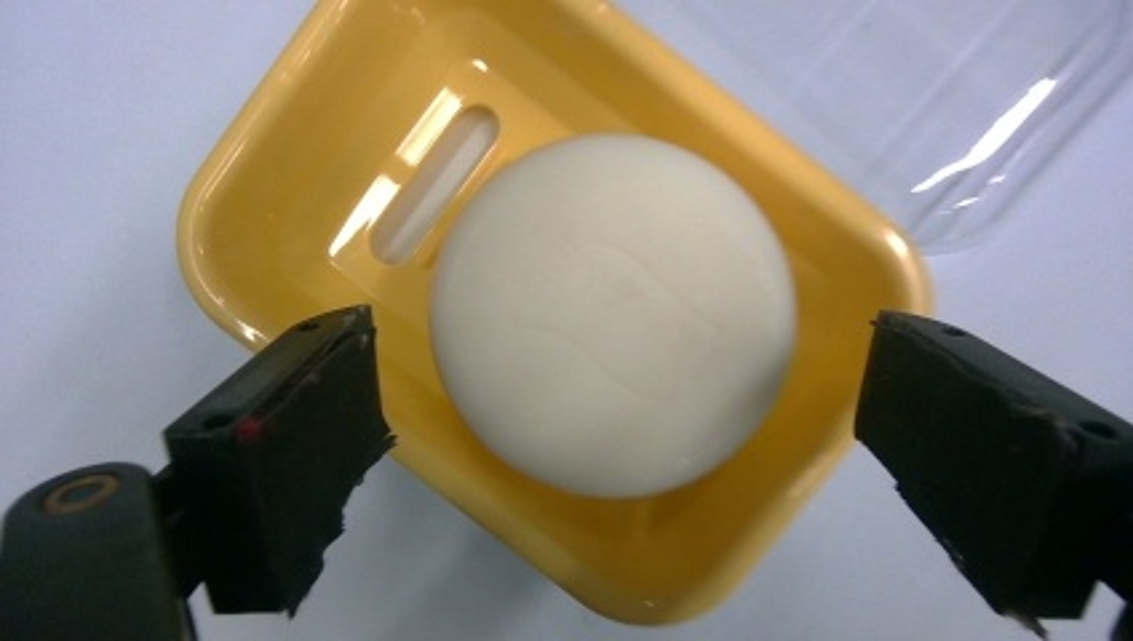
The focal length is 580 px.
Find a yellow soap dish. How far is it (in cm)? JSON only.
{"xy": [506, 76], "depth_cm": 13.9}
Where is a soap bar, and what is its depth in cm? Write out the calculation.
Pixel: (610, 313)
Edge pixels: (483, 186), (742, 445)
Size in pixels = √((742 − 483)² + (445 − 186)²) = 366 px
Actual size ≈ 6.7 cm
Distance from the camera = focal length × actual size ÷ size in pixels = 580 × 6.7 ÷ 366 = 10.6 cm
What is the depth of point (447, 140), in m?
0.141
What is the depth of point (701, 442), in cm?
10.3
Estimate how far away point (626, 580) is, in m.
0.115
